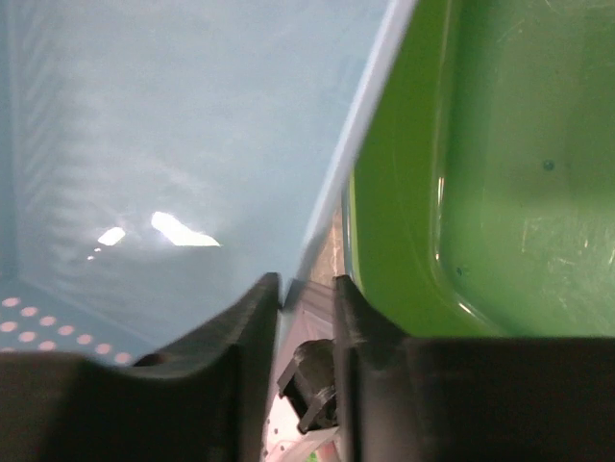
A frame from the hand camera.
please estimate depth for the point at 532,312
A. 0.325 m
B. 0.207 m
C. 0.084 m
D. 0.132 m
A
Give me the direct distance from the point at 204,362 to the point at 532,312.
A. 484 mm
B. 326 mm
B
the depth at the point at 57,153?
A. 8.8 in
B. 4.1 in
A
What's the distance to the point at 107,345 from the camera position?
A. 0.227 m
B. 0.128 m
A
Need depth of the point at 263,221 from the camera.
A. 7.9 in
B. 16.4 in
A
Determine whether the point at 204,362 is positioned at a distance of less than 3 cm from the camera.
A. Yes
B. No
B
